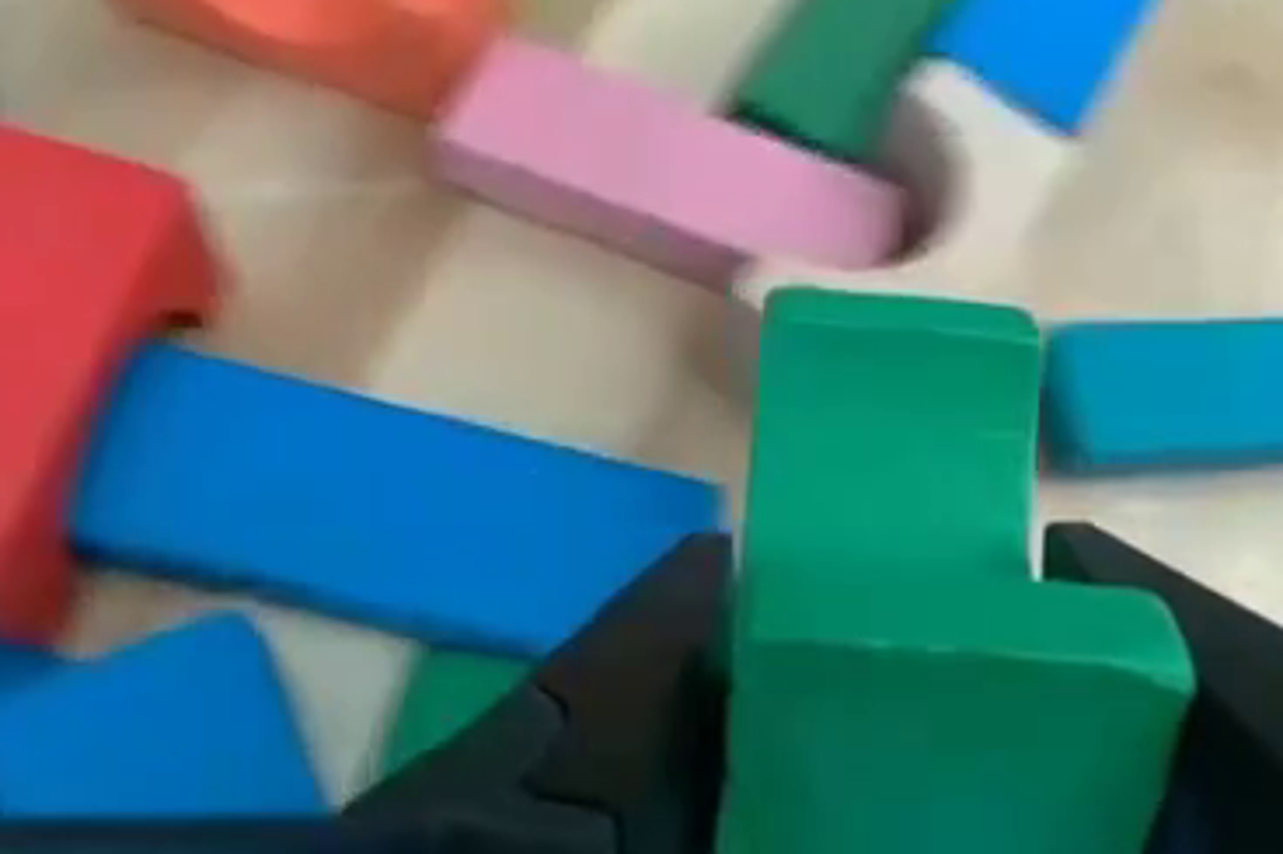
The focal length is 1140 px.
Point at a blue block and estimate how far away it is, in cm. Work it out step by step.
Position in the image: (399, 517)
Edge pixels: (368, 620), (421, 411)
Apparent size = sqrt((421 - 368)**2 + (620 - 411)**2) = 216 px
Actual size ~ 2.9 cm
Depth = focal length * actual size / apparent size = 1140 * 2.9 / 216 = 15.3 cm
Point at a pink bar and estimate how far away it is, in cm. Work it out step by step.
Position in the image: (570, 144)
Edge pixels: (639, 255), (696, 113)
Apparent size = sqrt((696 - 639)**2 + (255 - 113)**2) = 153 px
Actual size ~ 2.6 cm
Depth = focal length * actual size / apparent size = 1140 * 2.6 / 153 = 19.4 cm
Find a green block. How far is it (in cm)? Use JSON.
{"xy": [841, 54], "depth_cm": 20.2}
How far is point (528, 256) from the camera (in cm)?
18.9
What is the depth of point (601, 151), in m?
0.184
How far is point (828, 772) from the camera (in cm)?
7.4
